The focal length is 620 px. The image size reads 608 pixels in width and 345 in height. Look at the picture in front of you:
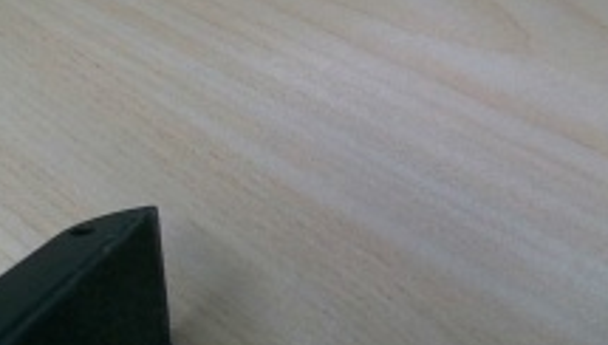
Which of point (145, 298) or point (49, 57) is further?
point (49, 57)

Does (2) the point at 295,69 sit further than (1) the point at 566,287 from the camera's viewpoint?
Yes

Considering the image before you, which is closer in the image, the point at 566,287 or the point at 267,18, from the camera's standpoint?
the point at 566,287

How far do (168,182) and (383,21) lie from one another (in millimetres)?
53

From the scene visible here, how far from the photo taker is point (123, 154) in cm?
11.9

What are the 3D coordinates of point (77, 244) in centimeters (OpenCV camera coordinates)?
(-2.5, 0.8, 7.4)

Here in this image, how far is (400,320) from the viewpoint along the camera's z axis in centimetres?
9.6

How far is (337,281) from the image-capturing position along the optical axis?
0.101 m

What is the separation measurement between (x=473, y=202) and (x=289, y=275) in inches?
1.33

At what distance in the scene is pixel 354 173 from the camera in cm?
11.0

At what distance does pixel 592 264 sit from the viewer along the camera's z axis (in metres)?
0.095

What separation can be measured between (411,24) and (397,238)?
0.048 meters

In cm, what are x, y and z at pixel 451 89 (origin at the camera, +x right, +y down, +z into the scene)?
(2.8, -1.6, 11.6)

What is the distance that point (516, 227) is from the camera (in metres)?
0.100

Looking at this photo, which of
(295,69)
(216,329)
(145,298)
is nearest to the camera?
(145,298)

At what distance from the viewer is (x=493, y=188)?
104 mm

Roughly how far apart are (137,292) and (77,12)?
82 mm

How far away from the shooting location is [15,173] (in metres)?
0.121

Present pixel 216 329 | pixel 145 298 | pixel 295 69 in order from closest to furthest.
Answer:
pixel 145 298 < pixel 216 329 < pixel 295 69

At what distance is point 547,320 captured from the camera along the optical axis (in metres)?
0.092

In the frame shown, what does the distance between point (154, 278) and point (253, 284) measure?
0.025 meters

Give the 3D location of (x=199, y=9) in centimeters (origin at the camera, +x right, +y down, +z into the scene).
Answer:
(-2.1, -3.4, 13.4)

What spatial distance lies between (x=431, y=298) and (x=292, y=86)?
5.0 centimetres
